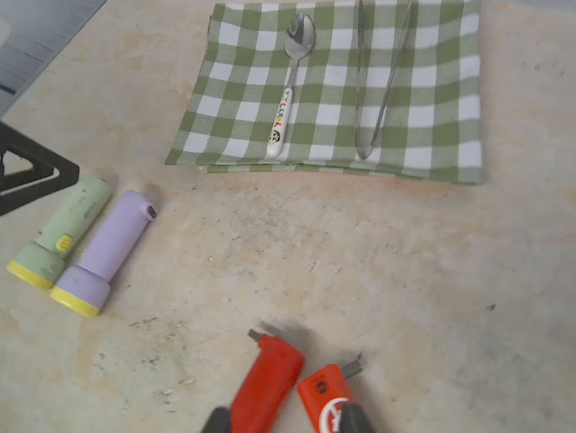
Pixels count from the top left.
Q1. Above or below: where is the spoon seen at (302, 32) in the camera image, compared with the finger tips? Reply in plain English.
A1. In the camera image, the spoon seen at (302, 32) is above the finger tips.

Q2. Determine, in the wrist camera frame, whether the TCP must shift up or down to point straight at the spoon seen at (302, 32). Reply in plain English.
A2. I'd say up.

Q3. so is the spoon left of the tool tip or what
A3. No

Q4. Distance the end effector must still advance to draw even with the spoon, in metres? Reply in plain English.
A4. Roughly 0.413 meters.

